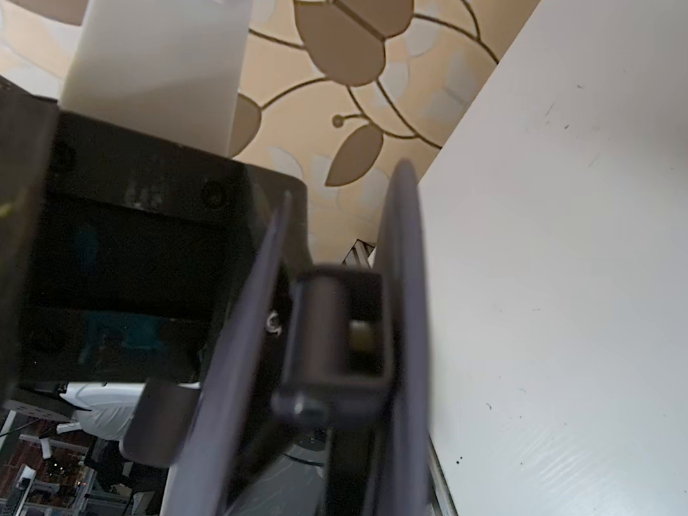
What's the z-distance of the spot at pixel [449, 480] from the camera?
Approximately 37cm.
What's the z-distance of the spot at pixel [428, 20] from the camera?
Approximately 58cm.
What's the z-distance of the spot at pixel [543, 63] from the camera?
Approximately 48cm.
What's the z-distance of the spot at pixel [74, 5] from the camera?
Approximately 52cm.
